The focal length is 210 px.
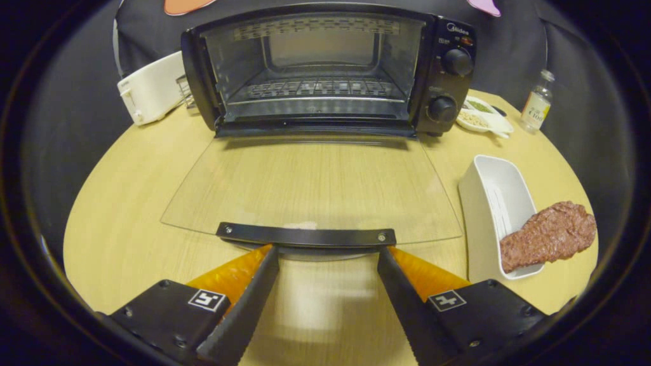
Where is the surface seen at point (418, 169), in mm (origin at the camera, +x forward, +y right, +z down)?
(235, 115, -17)

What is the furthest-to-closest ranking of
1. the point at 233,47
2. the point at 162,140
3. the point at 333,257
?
the point at 162,140 > the point at 233,47 > the point at 333,257

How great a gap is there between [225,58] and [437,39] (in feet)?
0.88

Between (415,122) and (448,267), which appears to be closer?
(448,267)

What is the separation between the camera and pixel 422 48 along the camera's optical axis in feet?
0.52

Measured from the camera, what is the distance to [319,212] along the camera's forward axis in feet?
0.63

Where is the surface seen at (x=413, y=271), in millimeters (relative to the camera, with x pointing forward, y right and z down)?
(103, 51, 62)

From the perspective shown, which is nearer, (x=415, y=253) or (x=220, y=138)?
(x=415, y=253)

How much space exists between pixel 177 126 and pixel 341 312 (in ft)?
1.45

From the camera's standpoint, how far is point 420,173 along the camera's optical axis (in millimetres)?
232

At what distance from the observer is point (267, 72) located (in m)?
0.36

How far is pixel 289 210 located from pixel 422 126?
0.20 m

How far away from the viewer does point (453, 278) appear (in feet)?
0.28

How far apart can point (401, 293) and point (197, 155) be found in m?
0.30

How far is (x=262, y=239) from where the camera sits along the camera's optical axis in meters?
0.15

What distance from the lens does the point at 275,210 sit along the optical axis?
0.635ft

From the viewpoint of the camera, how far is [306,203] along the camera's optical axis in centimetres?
20.0

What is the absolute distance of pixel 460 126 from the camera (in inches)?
11.79

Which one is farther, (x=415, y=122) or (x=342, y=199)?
(x=415, y=122)

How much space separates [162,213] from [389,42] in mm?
447

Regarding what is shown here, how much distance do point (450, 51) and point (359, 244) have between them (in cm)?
23.8

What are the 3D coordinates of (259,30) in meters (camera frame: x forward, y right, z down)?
(0.211, -0.104, -0.262)

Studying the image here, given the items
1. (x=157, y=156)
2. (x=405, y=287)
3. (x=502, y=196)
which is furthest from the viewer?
(x=157, y=156)
